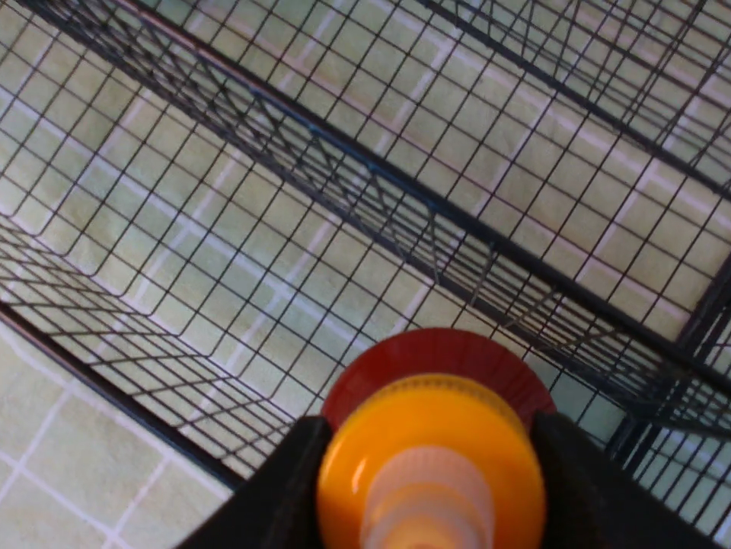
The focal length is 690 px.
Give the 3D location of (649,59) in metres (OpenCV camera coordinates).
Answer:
(0.120, -0.091, 0.288)

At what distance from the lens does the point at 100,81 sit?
1.081 feet

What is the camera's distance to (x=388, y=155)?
0.300 meters

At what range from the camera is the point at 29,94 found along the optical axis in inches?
13.16

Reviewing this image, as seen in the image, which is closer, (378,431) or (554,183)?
(378,431)

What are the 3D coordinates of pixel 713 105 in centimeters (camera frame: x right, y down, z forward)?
(14.4, -7.0, 28.1)

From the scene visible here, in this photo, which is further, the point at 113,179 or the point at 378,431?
the point at 113,179

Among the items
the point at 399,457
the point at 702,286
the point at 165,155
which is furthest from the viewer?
the point at 165,155

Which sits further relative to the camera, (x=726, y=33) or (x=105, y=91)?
(x=105, y=91)

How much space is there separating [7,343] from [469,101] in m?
0.230

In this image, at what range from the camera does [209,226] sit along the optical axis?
12.20 inches

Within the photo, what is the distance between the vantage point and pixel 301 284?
0.973 ft

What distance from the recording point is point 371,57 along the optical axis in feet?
1.009

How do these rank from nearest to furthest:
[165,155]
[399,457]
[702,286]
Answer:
[399,457]
[702,286]
[165,155]

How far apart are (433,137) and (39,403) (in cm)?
20.6

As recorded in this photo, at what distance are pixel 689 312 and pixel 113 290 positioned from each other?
0.245m

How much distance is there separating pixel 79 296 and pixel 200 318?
0.057 m

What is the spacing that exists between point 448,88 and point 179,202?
0.424 ft

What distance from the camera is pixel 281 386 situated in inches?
11.53

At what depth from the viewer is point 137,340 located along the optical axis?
30.7 centimetres

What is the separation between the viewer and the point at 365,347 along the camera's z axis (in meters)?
0.290

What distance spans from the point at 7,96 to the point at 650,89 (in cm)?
29.1

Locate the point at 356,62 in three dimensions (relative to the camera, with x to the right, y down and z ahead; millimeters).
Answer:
(-4, -94, 308)
